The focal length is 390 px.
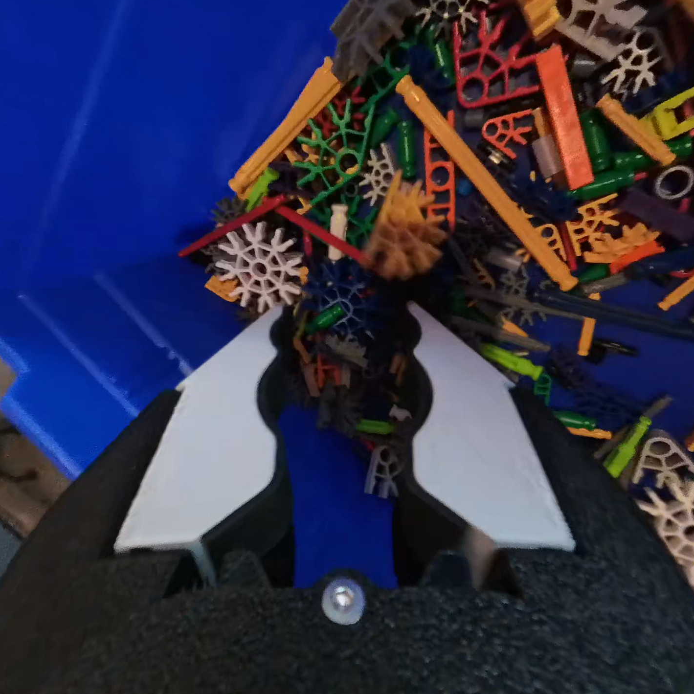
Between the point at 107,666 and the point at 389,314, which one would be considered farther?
the point at 389,314

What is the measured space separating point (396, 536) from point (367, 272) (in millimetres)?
119

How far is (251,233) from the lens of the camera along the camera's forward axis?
16.2cm

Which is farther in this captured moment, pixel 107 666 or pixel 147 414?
pixel 147 414

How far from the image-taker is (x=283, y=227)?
16.5cm

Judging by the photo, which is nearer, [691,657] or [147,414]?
[691,657]

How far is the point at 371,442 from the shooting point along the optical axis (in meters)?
0.191

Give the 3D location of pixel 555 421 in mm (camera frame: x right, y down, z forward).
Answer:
(45, 16, 84)

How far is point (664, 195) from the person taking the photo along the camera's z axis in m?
0.111

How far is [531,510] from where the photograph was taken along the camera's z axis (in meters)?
0.066

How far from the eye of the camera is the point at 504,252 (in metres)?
0.138

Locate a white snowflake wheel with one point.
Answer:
(260,268)

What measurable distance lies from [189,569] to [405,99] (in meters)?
0.135

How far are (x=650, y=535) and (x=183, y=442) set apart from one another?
0.084 meters

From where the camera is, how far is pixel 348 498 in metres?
0.178

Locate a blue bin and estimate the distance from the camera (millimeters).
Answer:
(85, 133), 100 millimeters

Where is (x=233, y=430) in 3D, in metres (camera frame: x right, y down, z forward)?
(-0.024, 0.017, 0.082)

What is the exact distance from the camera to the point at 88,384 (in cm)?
13.3

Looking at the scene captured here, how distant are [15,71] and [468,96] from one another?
117 millimetres
